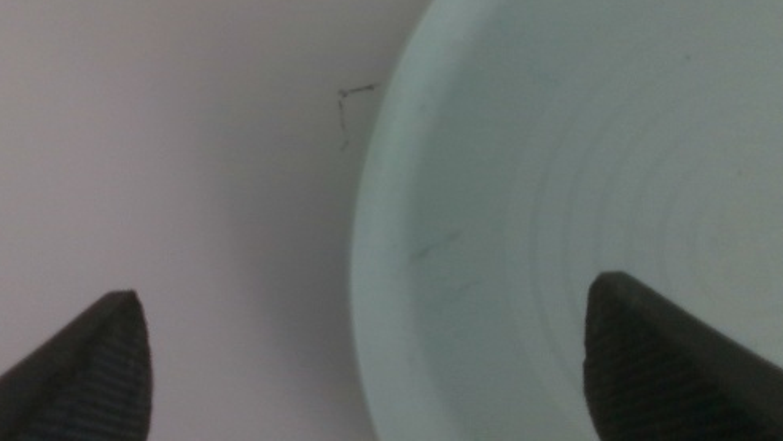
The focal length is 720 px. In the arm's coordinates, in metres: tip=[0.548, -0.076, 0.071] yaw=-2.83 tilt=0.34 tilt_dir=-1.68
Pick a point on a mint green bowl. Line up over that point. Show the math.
Mint green bowl: pixel (615, 132)
Going straight down, the gripper lands at: (336, 277)
Offset right in the image ≈ 0.068 m
Offset up in the image ≈ 0.032 m
Image right, in the arm's axes = (cos(yaw), sin(yaw)) = (cos(-2.83), sin(-2.83)) = (-0.952, -0.307)
Image up, in the arm's axes = (-sin(yaw), cos(yaw)) = (0.307, -0.952)
Move = offset right · image right + offset up · image up = 0.068 · (-0.952, -0.307) + 0.032 · (0.307, -0.952) = (-0.055, -0.051) m
New position = tip + move = (0.548, -0.076) + (-0.055, -0.051) = (0.493, -0.127) m
Length of the move = √((-0.055)² + (-0.051)²) = 0.075 m
Lined up to begin with (within 0.02 m)? 0.075 ≥ 0.02, so no
